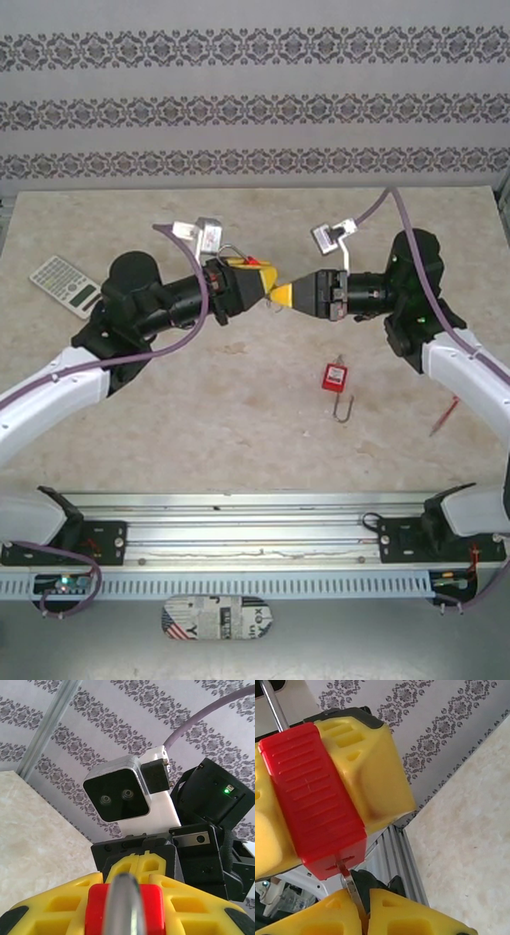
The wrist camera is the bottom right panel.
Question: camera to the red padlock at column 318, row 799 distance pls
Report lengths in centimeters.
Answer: 8.0cm.

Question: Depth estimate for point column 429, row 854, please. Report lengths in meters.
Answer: 0.612m.

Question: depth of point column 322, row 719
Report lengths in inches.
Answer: 5.2in.

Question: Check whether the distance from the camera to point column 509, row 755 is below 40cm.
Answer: No.

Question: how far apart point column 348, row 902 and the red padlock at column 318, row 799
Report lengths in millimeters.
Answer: 31mm.

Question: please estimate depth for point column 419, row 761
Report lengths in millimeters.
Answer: 766mm.

